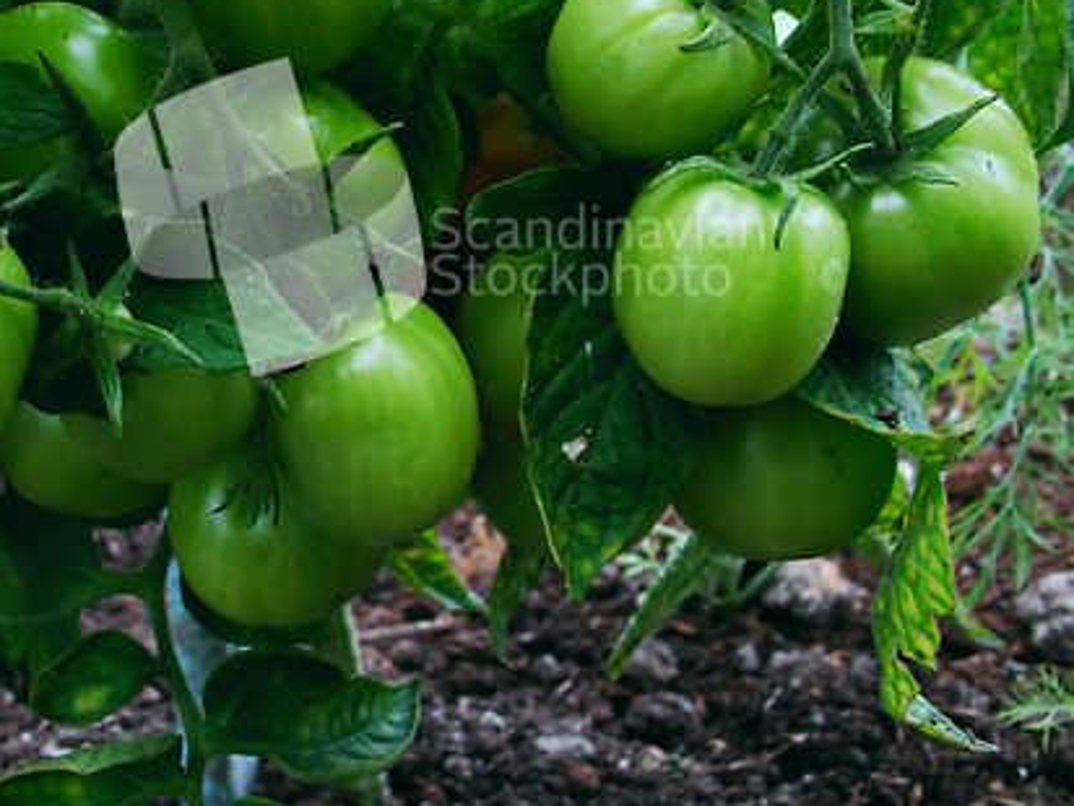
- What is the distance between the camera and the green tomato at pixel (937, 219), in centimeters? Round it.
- 50 centimeters
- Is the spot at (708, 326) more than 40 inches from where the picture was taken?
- no
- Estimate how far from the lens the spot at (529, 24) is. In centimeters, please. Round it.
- 54 centimeters
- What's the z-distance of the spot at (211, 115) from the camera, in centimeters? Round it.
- 49 centimeters
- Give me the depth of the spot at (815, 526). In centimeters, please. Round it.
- 52 centimeters
